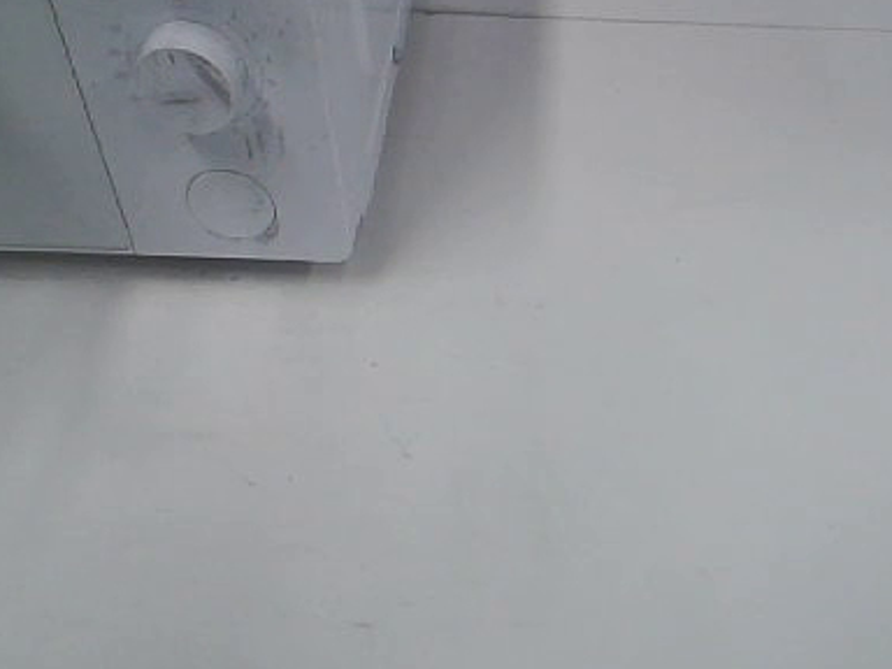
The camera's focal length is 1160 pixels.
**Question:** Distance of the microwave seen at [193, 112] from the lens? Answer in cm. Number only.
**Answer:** 43.6

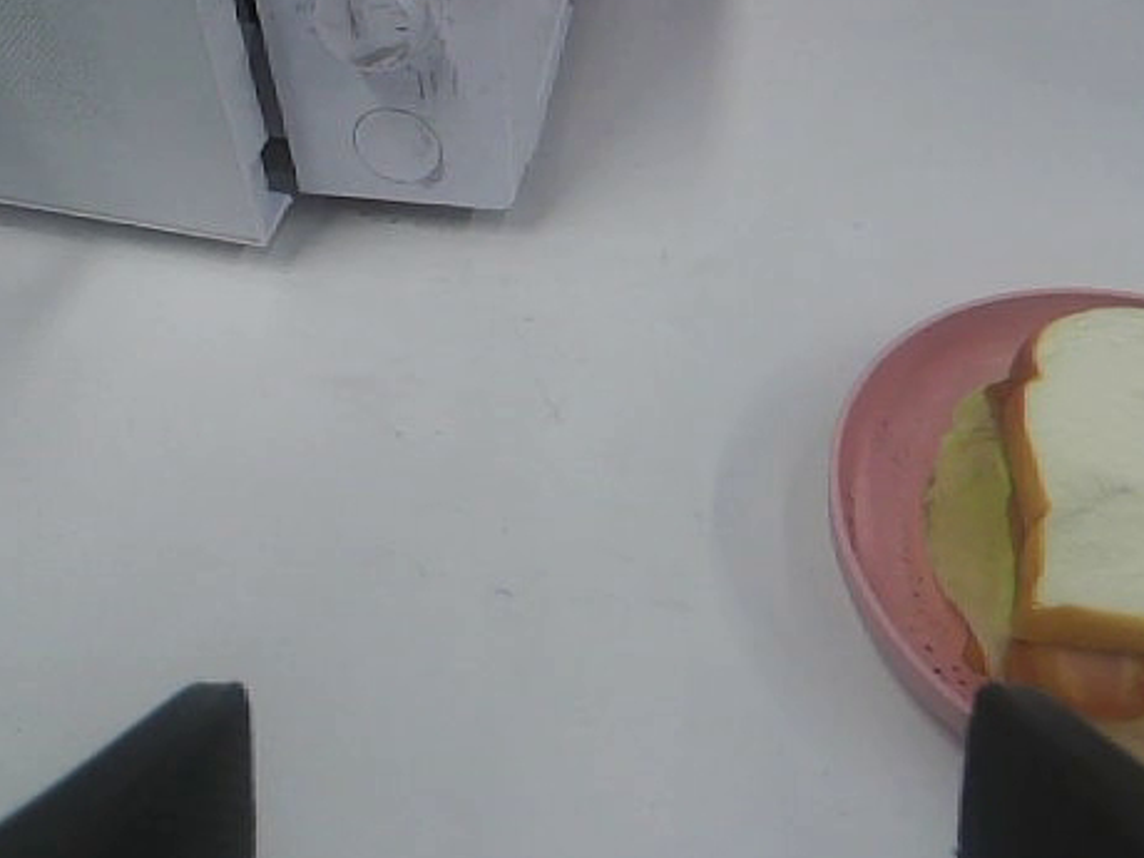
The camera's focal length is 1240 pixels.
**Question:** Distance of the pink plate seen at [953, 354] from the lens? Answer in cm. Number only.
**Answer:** 46.6

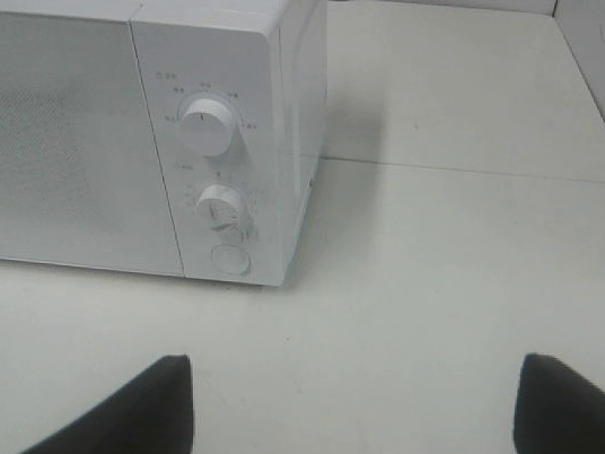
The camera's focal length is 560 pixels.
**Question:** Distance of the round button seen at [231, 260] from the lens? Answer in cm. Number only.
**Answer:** 50.7

